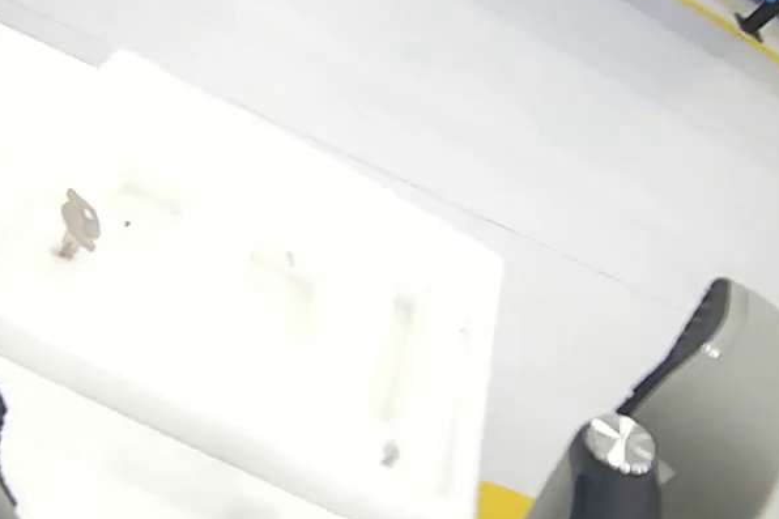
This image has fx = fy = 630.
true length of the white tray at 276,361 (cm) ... 30.1
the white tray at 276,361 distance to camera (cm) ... 34.3
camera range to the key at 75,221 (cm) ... 31.6
